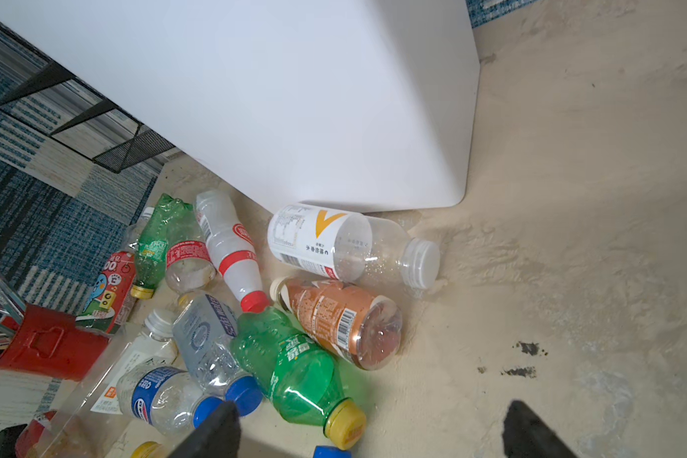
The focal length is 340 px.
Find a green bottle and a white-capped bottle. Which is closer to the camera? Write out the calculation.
Green bottle: pixel (293, 367), depth ≈ 28.2 cm
White-capped bottle: pixel (353, 247), depth ≈ 32.4 cm
Comparison: 28.2 < 32.4
Answer: green bottle
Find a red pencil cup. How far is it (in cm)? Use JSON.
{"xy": [51, 348], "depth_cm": 49.7}
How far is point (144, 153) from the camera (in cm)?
61.7
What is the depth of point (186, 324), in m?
0.39
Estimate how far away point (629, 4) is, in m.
0.35
